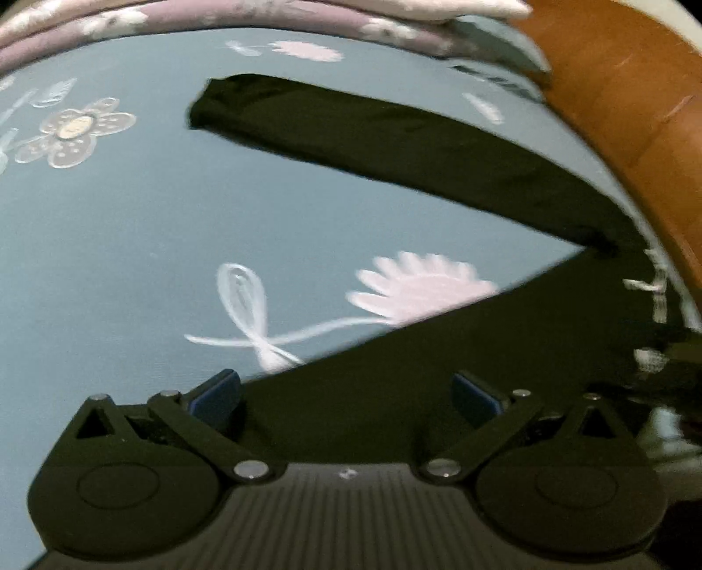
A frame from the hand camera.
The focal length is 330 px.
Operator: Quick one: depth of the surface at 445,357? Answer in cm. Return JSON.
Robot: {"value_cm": 22.4}
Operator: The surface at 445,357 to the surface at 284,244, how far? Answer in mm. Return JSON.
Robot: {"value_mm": 148}
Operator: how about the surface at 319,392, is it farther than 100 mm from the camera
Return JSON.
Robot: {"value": true}
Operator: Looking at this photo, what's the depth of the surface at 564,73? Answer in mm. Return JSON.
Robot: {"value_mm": 784}
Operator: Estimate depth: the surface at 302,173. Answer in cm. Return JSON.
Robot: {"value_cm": 30.1}
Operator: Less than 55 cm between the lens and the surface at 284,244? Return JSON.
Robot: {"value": true}
